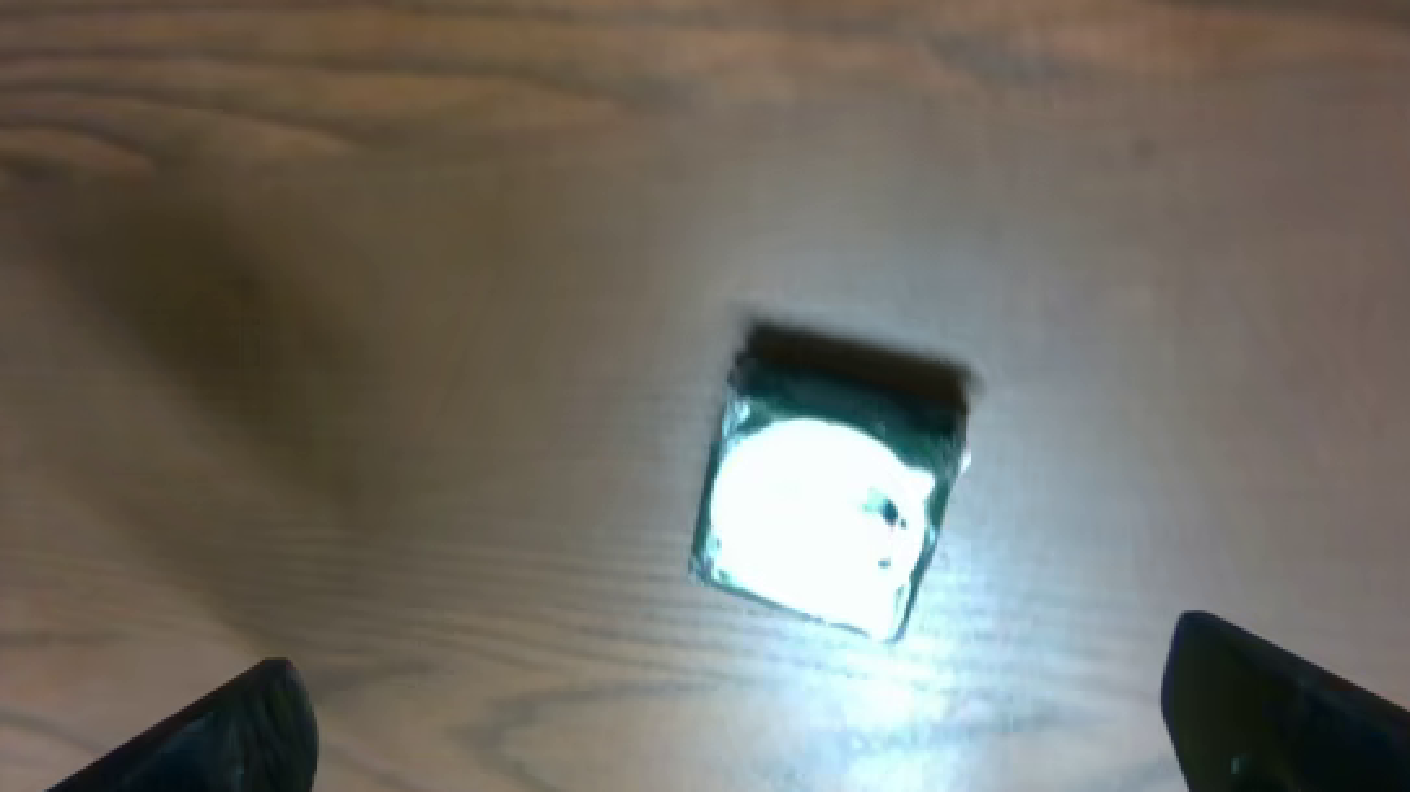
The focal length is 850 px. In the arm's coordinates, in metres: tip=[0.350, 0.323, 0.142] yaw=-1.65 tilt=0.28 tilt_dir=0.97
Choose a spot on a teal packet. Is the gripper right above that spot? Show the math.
Teal packet: pixel (840, 437)
Going straight down, the gripper lands at: (842, 402)
Offset right in the image ≈ 0.000 m
Offset up in the image ≈ -0.008 m
Image right, in the arm's axes = (cos(yaw), sin(yaw)) = (cos(-1.65), sin(-1.65)) = (-0.079, -0.997)
Image up, in the arm's axes = (-sin(yaw), cos(yaw)) = (0.997, -0.079)
Move = offset right * image right + offset up * image up = 0.000 * (-0.079, -0.997) + (-0.008) * (0.997, -0.079) = (-0.008, 0.001) m
Goal = tip + move = (0.350, 0.323) + (-0.008, 0.001) = (0.342, 0.324) m
Distance to move = sqrt((-0.008)^2 + 0.001^2) = 0.008 m
Lined up (within 0.02 m)? 0.008 < 0.02, so yes
